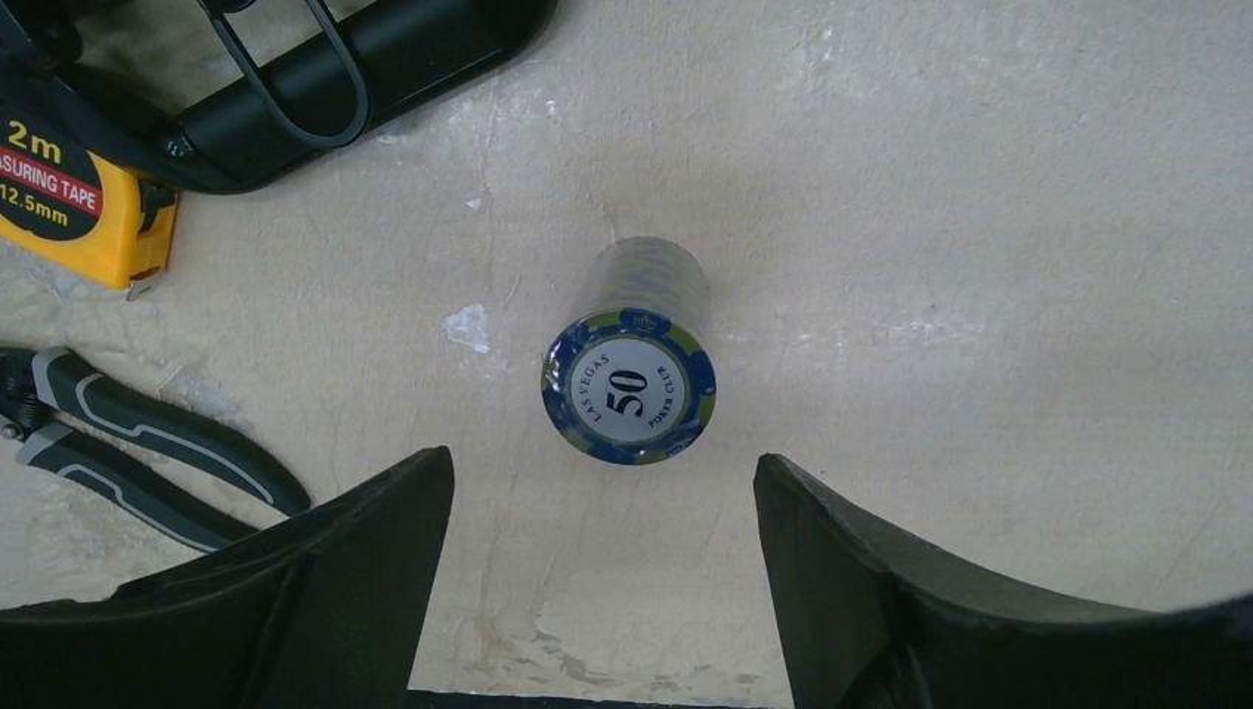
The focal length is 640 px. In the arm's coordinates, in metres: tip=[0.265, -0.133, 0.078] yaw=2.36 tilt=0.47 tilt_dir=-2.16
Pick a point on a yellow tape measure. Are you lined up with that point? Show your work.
Yellow tape measure: pixel (84, 213)
Spot straight below the gripper: (605, 454)
Error right in the image ≈ -0.162 m
Error up in the image ≈ 0.047 m
Image right, in the arm's axes = (cos(yaw), sin(yaw)) = (cos(2.36), sin(2.36)) = (-0.710, 0.704)
Image up, in the arm's axes = (-sin(yaw), cos(yaw)) = (-0.704, -0.710)
Move = error right × image right + error up × image up = -0.162 × (-0.710, 0.704) + 0.047 × (-0.704, -0.710) = (0.082, -0.147) m
New position = tip + move = (0.265, -0.133) + (0.082, -0.147) = (0.347, -0.280) m
Distance to move = √(0.082² + (-0.147)²) = 0.168 m
Lined up (within 0.02 m)? 0.168 ≥ 0.02, so no
